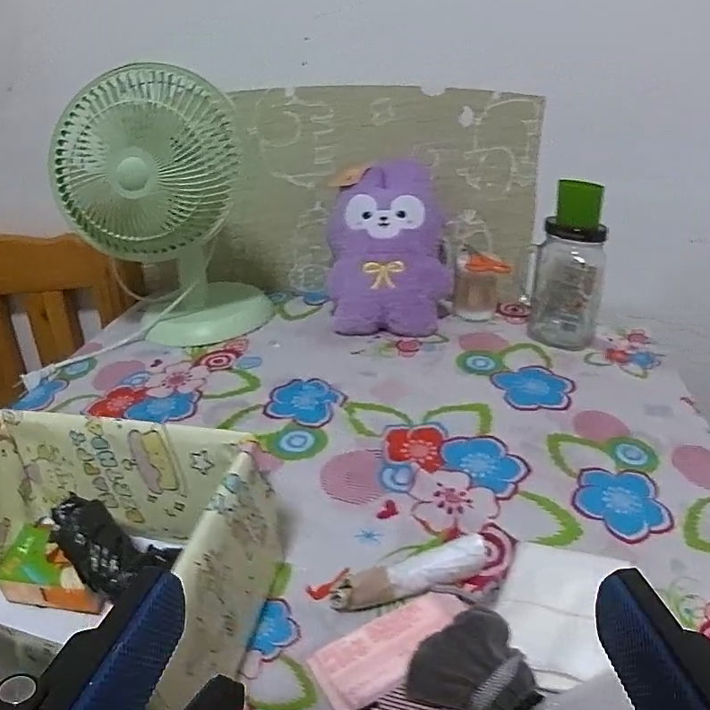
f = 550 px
Down or up in the picture: which way must the yellow cartoon-printed fabric box at (181, 486) go to end up at the purple plush toy?
A: up
B: down
Answer:
A
Taking the purple plush toy as the fixed target, in which direction, right or left, must the yellow cartoon-printed fabric box at (181, 486) travel within the frame?
A: left
B: right
Answer:
B
I need the purple plush toy at the green fan. Do I move it left or right in the picture?
A: right
B: left
Answer:
B
Starting at the purple plush toy in the picture, would you move down or up to reach the green fan?
A: up
B: down
Answer:
A
Does the purple plush toy exceed the width that fits between gripper fingers opened to 30 centimetres?
A: Yes
B: No
Answer:
B
To get the yellow cartoon-printed fabric box at (181, 486) over to the purple plush toy, would it have to move closer to the camera or farther from the camera?
A: closer
B: farther
Answer:
B
